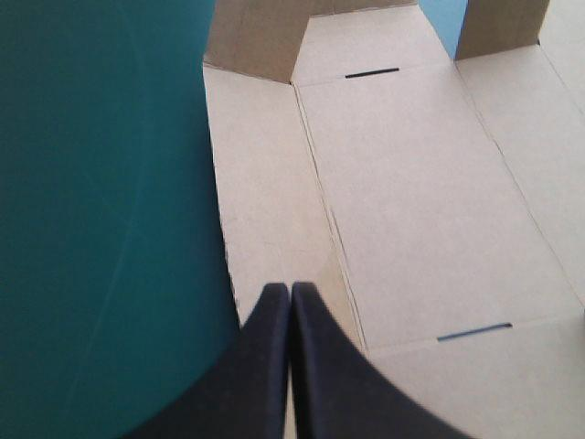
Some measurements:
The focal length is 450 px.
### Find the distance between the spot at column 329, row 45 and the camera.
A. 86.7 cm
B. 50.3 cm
B

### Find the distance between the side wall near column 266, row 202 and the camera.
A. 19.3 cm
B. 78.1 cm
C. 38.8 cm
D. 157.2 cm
C

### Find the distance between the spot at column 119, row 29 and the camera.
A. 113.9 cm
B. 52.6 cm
B

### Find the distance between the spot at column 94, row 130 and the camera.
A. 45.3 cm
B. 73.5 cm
A

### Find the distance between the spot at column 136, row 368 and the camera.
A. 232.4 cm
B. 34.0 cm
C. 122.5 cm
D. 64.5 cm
B

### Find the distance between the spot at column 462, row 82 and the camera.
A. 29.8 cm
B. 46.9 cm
B

